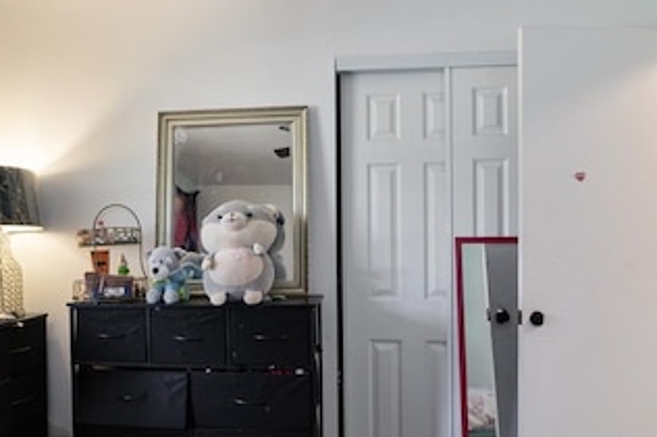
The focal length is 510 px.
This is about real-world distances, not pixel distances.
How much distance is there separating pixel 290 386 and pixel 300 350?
141 millimetres

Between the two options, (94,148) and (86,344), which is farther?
(94,148)

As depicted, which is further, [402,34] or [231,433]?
[402,34]

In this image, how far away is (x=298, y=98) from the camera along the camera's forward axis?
237 centimetres

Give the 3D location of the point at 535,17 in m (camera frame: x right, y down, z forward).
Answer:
(0.91, -0.87, 2.34)

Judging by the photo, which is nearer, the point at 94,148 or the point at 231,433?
the point at 231,433

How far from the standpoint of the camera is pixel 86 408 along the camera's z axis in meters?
1.99

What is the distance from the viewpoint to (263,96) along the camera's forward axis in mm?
2386

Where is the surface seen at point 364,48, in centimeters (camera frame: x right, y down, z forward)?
(16, -75, 237)

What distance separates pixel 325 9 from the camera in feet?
7.85

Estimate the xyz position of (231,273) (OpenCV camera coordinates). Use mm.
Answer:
(-385, 227, 2037)

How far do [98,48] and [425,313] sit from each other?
1955 mm

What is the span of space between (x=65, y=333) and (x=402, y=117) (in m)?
1.86

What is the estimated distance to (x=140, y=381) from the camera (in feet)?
6.52

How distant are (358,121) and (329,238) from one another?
555mm

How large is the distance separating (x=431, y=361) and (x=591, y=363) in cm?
64

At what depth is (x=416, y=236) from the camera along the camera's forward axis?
7.65 ft

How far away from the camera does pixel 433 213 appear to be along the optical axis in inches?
91.6

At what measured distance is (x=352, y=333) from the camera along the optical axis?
233cm

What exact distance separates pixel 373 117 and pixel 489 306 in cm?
99

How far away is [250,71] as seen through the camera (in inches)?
94.6
